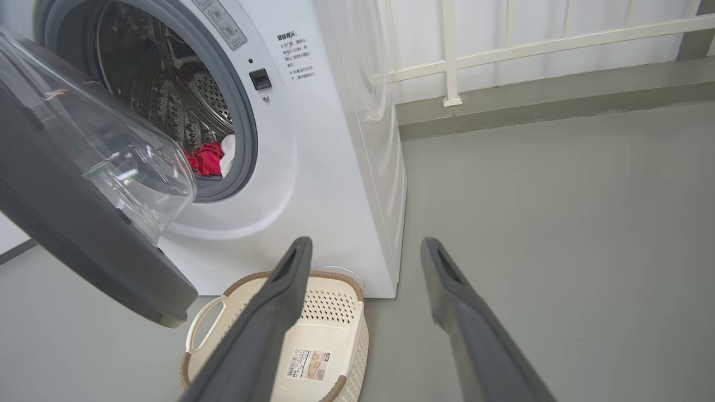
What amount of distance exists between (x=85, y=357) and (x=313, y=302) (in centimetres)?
69.8

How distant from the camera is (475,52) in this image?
1.023 m

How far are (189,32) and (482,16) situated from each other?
101.5 centimetres

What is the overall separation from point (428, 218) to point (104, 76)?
75.0cm

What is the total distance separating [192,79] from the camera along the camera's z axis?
27.02 inches

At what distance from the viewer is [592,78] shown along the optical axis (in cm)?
96.2

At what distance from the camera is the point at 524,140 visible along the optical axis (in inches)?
35.54

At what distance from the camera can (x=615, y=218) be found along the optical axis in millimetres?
586

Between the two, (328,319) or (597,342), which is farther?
(328,319)

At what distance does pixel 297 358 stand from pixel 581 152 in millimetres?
935

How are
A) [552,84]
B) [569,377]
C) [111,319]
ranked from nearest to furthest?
1. [569,377]
2. [111,319]
3. [552,84]

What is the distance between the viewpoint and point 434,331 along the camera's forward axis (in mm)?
512

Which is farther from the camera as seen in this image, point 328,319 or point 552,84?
point 552,84

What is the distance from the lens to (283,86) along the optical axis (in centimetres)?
33.9

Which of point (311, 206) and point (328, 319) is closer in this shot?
point (311, 206)

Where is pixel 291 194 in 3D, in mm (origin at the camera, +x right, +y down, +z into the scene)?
(-101, -13, 430)

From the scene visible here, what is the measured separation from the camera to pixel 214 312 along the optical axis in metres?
0.506

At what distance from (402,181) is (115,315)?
3.126 ft

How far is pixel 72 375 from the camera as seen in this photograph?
66.7 cm

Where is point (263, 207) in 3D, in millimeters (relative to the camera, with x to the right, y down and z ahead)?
(-165, 11, 488)

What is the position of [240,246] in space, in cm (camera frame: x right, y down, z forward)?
(-23.2, 8.9, 54.5)

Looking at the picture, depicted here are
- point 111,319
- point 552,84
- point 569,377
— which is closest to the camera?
point 569,377

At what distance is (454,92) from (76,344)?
151.8cm
